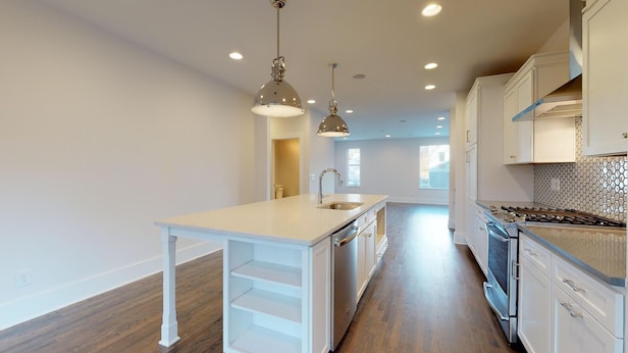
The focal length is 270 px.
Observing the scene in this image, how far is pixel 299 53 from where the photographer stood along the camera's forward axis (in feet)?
10.5

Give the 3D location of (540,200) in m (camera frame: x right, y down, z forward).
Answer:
(2.48, 0.26, 3.01)

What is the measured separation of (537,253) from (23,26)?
4.13 m

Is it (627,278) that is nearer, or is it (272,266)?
(627,278)

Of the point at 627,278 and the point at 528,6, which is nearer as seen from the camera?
the point at 627,278

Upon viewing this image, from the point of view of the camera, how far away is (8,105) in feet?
7.03

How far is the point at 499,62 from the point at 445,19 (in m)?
1.47

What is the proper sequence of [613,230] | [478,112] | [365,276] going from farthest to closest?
[478,112] → [365,276] → [613,230]

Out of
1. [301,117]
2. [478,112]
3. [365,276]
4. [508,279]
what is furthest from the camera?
[301,117]

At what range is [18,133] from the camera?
2203mm

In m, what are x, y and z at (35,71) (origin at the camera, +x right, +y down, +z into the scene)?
(-2.38, -0.89, 2.29)

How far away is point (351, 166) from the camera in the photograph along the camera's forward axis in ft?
38.0

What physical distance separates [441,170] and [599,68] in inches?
375

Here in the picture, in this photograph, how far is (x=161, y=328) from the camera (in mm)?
2057

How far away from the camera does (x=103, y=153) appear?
2782 mm

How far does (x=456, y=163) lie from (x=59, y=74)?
5367 mm

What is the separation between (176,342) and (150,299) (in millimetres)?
888

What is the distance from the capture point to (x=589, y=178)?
7.32ft

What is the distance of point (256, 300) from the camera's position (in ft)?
5.75

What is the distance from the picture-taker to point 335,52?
10.4ft

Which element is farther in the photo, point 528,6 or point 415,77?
point 415,77

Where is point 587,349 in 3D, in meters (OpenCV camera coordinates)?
(1.16, 0.73, 1.18)

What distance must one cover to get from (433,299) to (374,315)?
73cm
